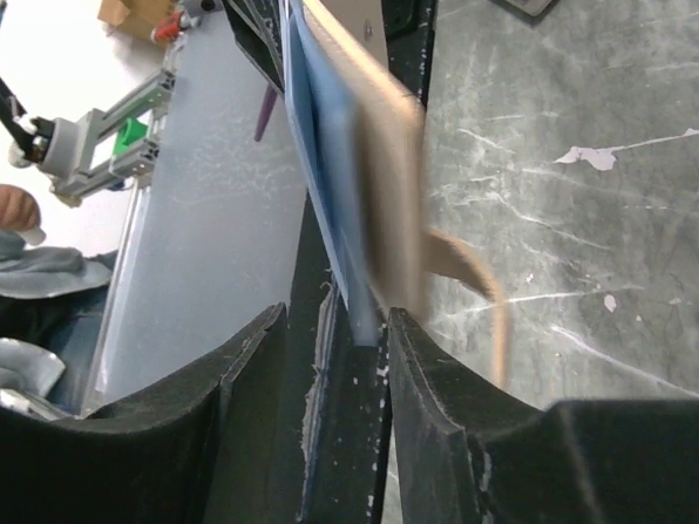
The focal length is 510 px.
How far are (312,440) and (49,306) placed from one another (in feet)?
2.869

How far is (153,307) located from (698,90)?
0.595 metres

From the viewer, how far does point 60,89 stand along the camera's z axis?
2.320 m

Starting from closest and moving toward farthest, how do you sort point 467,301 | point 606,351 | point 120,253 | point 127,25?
point 606,351, point 467,301, point 120,253, point 127,25

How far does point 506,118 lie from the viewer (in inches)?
12.90

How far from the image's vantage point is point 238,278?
0.510 m

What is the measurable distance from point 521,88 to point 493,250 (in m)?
0.108

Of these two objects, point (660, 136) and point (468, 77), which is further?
point (468, 77)

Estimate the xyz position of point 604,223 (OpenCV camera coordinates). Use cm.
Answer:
(13.5, -2.0, 26.6)

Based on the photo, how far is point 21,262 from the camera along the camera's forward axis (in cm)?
102.4

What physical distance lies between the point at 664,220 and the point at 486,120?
135 mm

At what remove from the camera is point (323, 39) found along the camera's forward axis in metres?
0.133

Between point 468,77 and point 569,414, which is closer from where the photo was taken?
point 569,414

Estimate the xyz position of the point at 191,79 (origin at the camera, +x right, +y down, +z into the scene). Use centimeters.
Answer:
(-23.2, -26.9, 74.5)

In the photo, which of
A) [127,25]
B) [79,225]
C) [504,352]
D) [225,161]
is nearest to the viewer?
[504,352]

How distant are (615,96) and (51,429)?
311 millimetres

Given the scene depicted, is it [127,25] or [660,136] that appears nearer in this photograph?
[660,136]

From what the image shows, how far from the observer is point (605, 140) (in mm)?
276

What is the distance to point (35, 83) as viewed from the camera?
226.8 cm

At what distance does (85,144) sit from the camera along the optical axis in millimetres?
948

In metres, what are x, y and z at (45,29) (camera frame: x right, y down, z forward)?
(-1.396, -1.065, 2.309)

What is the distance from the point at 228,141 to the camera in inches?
23.71
